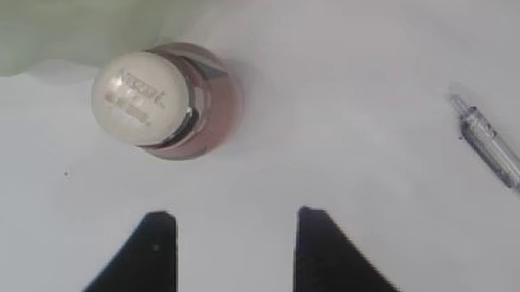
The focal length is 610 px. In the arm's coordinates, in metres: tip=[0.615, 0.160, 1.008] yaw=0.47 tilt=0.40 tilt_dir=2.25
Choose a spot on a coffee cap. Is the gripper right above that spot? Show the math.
Coffee cap: at (144, 102)
Where the gripper would land: (264, 159)
Gap right in the image ~ -0.036 m
Gap up in the image ~ 0.031 m
Image right, in the arm's axes = (cos(yaw), sin(yaw)) = (cos(0.47), sin(0.47)) = (0.892, 0.453)
Image up, in the arm's axes = (-sin(yaw), cos(yaw)) = (-0.453, 0.892)
Move = gap right * image right + gap up * image up = -0.036 * (0.892, 0.453) + 0.031 * (-0.453, 0.892) = (-0.046, 0.011) m
Goal = tip + move = (0.615, 0.160) + (-0.046, 0.011) = (0.569, 0.171) m
Length of the move = sqrt((-0.046)**2 + 0.011**2) = 0.047 m
Lined up (within 0.02 m)? 0.047 >= 0.02, so no
